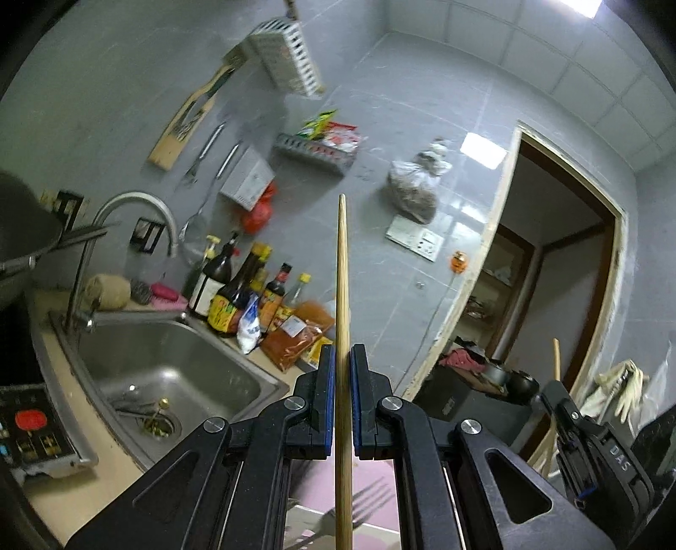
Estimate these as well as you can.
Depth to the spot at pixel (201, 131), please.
18.9in
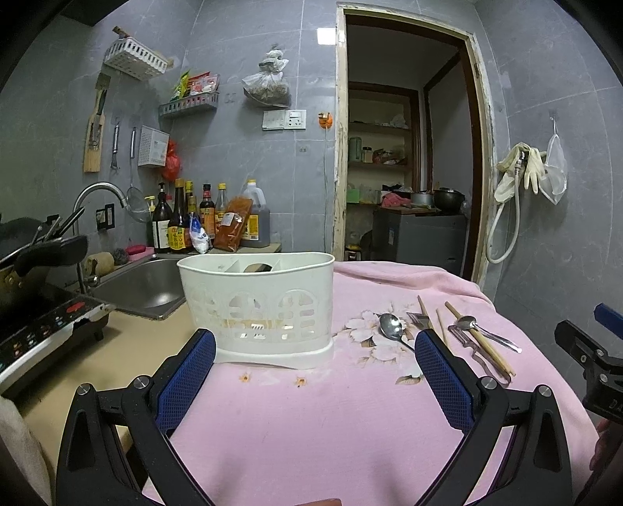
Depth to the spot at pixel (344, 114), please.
32.5in
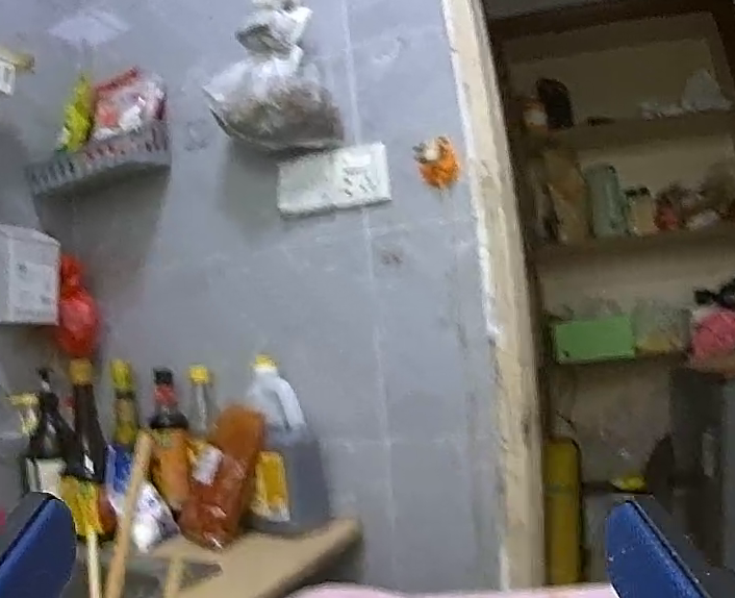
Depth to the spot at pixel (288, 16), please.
35.5in
